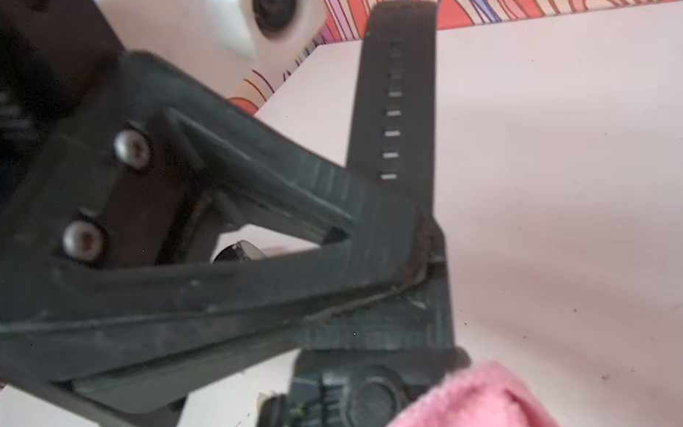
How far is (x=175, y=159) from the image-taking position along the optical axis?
0.119 m

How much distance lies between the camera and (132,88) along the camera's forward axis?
11.7cm

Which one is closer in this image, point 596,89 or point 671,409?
point 671,409

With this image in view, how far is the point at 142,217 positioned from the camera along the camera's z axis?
0.110 m

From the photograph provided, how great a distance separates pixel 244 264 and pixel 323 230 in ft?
0.071

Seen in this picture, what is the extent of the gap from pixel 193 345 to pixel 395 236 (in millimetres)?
44

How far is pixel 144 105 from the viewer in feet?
0.376

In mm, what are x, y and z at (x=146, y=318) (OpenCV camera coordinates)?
(-34, 18, 92)

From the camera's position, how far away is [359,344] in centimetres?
9.5

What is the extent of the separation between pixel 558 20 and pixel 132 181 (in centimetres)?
52.7

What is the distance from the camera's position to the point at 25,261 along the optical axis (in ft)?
0.309

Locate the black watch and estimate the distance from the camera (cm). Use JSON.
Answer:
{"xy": [351, 417], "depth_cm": 8.6}

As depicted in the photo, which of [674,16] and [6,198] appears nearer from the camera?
[6,198]

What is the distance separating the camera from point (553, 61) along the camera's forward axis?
47.6cm

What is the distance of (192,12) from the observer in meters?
0.158

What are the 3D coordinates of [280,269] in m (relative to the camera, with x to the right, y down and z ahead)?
(-0.011, 0.011, 0.096)

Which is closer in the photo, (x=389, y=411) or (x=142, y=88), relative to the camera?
(x=389, y=411)
